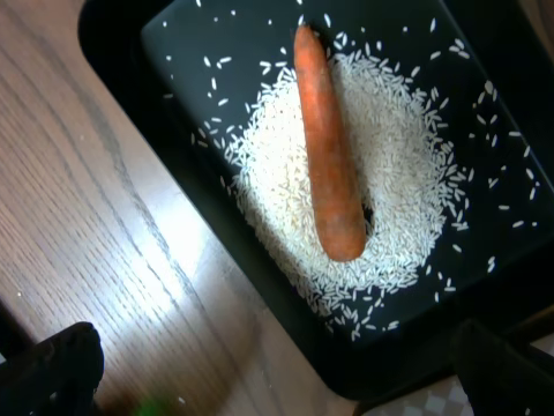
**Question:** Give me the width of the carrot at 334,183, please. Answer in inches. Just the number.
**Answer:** 0.9

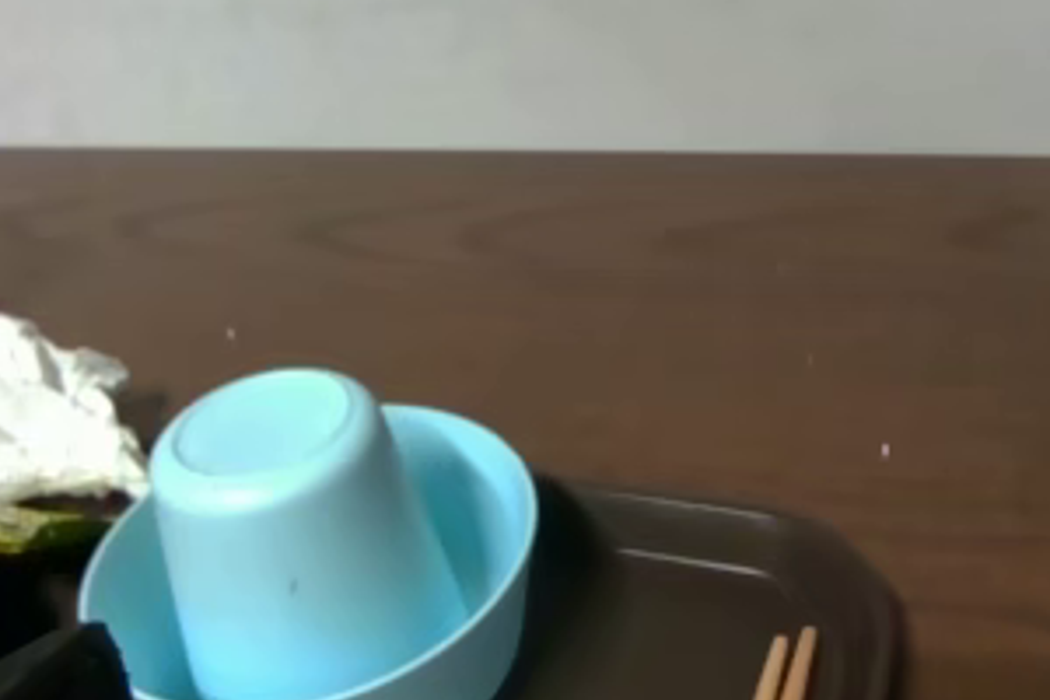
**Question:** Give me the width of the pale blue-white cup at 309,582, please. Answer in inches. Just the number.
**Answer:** 2.5

